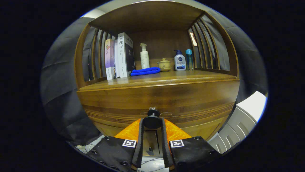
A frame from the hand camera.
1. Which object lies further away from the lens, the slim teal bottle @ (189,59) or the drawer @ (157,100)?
The slim teal bottle, it's more distant.
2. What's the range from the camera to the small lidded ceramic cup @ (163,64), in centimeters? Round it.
The small lidded ceramic cup @ (163,64) sits about 38 cm away.
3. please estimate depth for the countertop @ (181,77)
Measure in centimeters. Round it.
It's about 17 cm away.
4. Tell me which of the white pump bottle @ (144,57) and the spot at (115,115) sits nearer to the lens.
The spot at (115,115) is closest.
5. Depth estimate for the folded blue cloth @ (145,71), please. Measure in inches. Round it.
Its depth is about 13 in.
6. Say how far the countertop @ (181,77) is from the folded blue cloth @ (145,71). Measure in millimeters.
roughly 201 mm
